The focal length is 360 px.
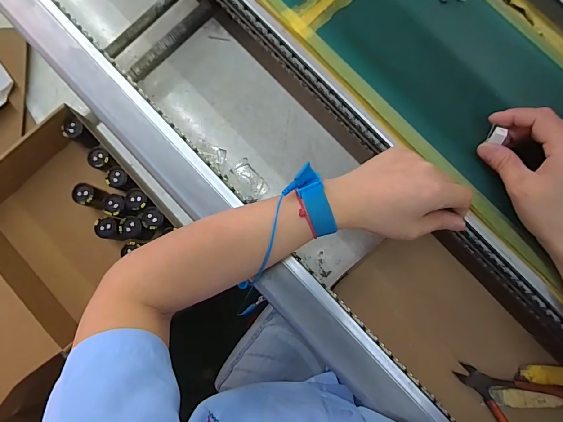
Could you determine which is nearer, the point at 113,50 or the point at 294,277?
the point at 294,277

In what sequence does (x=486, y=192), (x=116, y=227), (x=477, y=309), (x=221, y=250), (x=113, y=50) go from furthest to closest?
(x=116, y=227)
(x=113, y=50)
(x=477, y=309)
(x=486, y=192)
(x=221, y=250)

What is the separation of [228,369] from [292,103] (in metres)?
0.38

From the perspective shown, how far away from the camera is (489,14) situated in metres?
0.38

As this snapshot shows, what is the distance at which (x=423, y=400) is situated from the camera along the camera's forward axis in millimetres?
317

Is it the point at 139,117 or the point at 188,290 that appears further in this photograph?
the point at 139,117

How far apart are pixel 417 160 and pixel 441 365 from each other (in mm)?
272

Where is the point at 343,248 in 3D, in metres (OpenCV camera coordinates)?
(0.080, 0.049, 0.453)

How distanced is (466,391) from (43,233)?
69.2 centimetres

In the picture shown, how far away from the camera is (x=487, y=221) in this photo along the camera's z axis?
33.5cm

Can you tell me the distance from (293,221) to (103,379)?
178 mm

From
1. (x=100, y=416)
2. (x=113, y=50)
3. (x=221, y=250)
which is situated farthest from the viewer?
(x=113, y=50)

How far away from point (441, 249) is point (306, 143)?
0.716 feet

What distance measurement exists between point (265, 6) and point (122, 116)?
0.18 m

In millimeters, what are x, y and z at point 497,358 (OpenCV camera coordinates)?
(267, 182, 418)

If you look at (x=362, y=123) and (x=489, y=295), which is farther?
(x=489, y=295)

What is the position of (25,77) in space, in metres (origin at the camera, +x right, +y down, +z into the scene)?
(-0.438, -0.226, 0.646)

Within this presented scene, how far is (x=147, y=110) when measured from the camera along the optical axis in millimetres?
380

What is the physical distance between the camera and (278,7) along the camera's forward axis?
0.38m

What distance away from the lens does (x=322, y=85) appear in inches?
15.21

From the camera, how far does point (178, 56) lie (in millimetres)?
521

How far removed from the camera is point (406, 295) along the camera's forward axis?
1.434ft

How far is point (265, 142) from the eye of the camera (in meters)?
0.48
